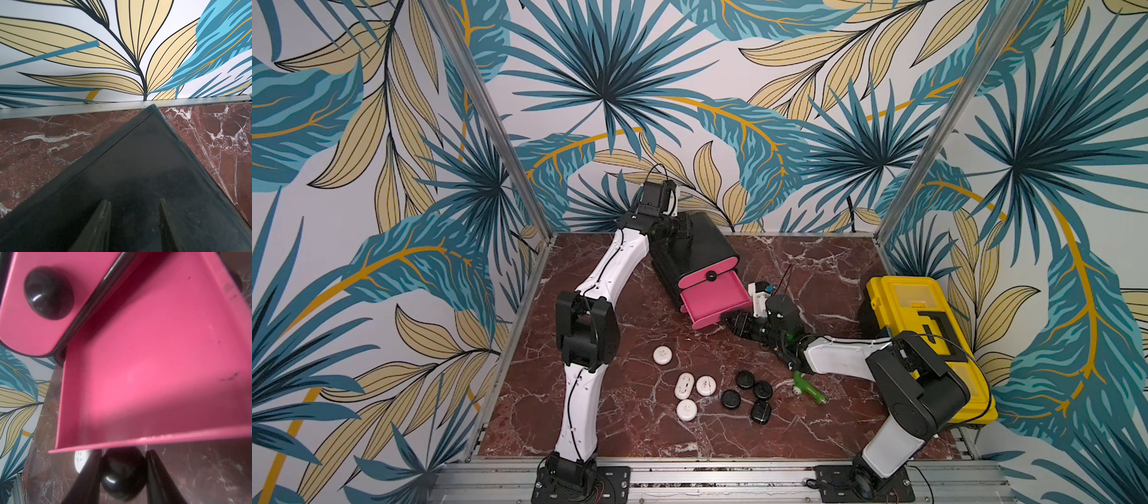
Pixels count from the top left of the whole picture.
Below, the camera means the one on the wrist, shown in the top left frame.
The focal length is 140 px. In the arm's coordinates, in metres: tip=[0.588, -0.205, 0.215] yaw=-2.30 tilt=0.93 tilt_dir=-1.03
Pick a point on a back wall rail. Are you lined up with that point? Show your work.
Back wall rail: at (86, 107)
Where the gripper would land if it went straight down: (128, 203)
Offset right in the image: about -0.040 m
Offset up in the image: about 0.175 m
Image right, in the arm's axes = (cos(yaw), sin(yaw)) = (cos(-2.30), sin(-2.30)) = (-0.666, -0.746)
Image up, in the arm's axes = (-sin(yaw), cos(yaw)) = (0.746, -0.666)
Move = offset right * image right + offset up * image up = -0.040 * (-0.666, -0.746) + 0.175 * (0.746, -0.666) = (0.157, -0.087) m
New position = tip + move = (0.588, -0.205) + (0.157, -0.087) = (0.745, -0.292) m
Distance to move = sqrt(0.157^2 + (-0.087)^2) = 0.179 m
Lined up (within 0.02 m)? 0.179 >= 0.02, so no
